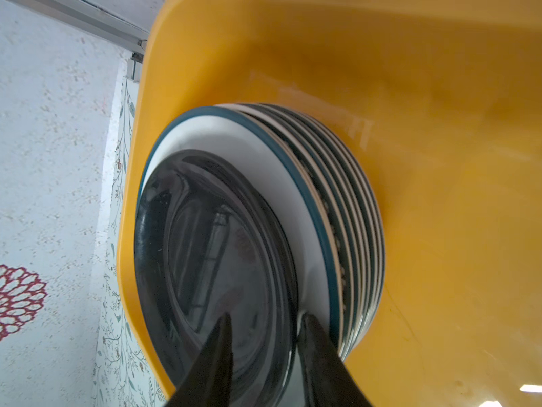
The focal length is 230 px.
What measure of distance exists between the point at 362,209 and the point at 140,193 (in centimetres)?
15.2

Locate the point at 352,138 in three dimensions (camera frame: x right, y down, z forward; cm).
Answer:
(5.0, -3.7, 13.8)

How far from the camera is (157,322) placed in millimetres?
162

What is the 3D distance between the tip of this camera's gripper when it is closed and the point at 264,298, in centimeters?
1.1

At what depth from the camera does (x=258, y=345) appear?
0.103 meters

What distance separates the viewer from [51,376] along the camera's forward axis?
532 mm

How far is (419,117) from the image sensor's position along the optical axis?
4.53 inches

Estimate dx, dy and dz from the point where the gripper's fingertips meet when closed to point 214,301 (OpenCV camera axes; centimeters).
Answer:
(-2.9, 0.1, 2.9)

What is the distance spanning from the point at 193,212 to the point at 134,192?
0.095 m

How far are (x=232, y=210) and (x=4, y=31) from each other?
40.6 cm

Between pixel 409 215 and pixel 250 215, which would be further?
pixel 409 215

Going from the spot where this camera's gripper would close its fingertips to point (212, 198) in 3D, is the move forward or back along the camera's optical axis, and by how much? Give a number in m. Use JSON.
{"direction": "forward", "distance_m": 0.019}

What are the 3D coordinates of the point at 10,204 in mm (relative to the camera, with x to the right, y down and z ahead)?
(-407, 2, 349)

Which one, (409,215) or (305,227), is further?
(409,215)

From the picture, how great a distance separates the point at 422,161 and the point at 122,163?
40.4 centimetres

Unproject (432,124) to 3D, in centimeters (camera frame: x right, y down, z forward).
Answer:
(8.0, -3.7, 11.2)

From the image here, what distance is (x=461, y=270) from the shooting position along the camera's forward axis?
114 millimetres

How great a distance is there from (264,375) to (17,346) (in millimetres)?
639

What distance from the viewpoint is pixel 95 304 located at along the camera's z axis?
53.0cm

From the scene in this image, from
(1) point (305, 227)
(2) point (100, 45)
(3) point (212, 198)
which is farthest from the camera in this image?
(2) point (100, 45)

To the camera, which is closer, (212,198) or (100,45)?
(212,198)

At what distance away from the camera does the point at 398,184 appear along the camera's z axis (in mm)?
126

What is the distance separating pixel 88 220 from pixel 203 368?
0.509 m

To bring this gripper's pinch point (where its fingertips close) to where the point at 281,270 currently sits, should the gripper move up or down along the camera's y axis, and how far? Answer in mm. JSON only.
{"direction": "up", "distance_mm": 23}

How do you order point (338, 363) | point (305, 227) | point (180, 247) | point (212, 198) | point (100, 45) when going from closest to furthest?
point (338, 363) < point (305, 227) < point (212, 198) < point (180, 247) < point (100, 45)

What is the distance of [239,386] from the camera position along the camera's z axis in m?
0.109

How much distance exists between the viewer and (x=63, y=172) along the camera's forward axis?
1.245ft
